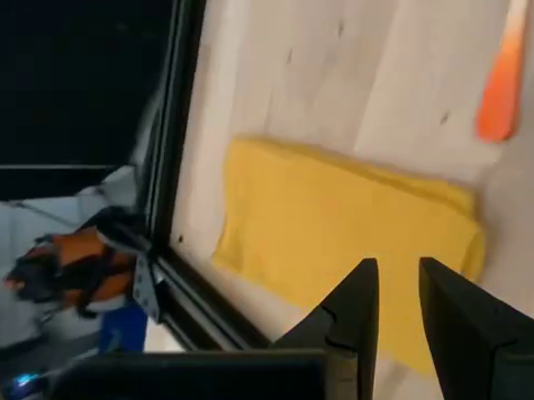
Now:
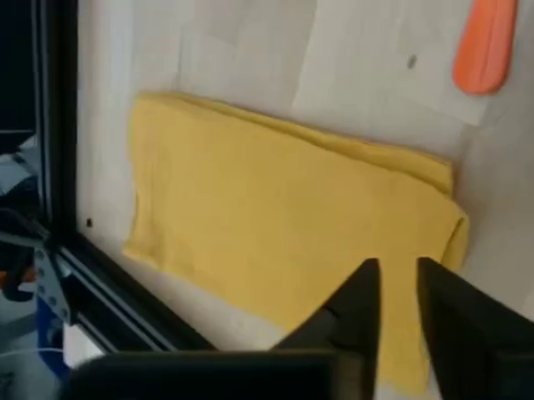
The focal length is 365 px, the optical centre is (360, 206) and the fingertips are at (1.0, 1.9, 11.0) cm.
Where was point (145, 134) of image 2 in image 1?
[237, 168]
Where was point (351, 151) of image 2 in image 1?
[396, 183]
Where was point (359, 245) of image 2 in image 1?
[398, 256]
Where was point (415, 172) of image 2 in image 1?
[445, 200]
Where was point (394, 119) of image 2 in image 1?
[430, 160]
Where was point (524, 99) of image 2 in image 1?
[529, 146]
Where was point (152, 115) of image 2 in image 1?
[245, 153]
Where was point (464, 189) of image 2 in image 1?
[485, 214]
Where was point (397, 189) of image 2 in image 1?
[430, 213]
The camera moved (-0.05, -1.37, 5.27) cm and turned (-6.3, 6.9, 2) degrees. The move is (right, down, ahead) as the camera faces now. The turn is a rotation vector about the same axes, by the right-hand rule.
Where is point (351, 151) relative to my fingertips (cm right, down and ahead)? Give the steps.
Same point in image 1: (396, 183)
Lens distortion: small
Without the rotation = (396, 183) rotated by (6.3, -6.9, -2) degrees = (351, 142)
Disparity in y = 142 - 151 = -9 px, too small to triangulate
Estimated depth ~ 17.7 cm
Right of the camera = (x - centre x) * depth / focal length = (351 - 360) * 17.7 / 365 = -0.4 cm
Down from the camera = (y - centre y) * depth / focal length = (151 - 206) * 17.7 / 365 = -2.7 cm
Offset = (right, down, depth) - fingertips = (-0.4, -2.7, 17.7) - (1.0, 1.9, 11.0) = (-1.4, -4.6, 6.7) cm
Between the fingers? no
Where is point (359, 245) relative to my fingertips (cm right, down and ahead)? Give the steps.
Same point in image 1: (398, 256)
Lens distortion: small
Without the rotation = (398, 256) rotated by (6.3, -6.9, -2) degrees = (355, 215)
Disparity in y = 215 - 245 = -30 px
Pixels from centre = 215 - 206 = 9 px
Depth = (focal length * move down - pixels from centre * move ahead) / disparity = (365 * (-1.37) - 9 * 5.27) / (-30) = (-500.05 - 47.43) / (-30) = -547.48 / (-30) = 18.2 cm
Right of the camera = (x - centre x) * depth / focal length = (359 - 360) * 18.2 / 365 = 0.0 cm
Down from the camera = (y - centre y) * depth / focal length = (245 - 206) * 18.2 / 365 = 1.9 cm
Offset = (right, down, depth) - fingertips = (0.0, 1.9, 18.2) - (1.0, 1.9, 11.0) = (-1.0, 0.0, 7.2) cm
Between the fingers? no
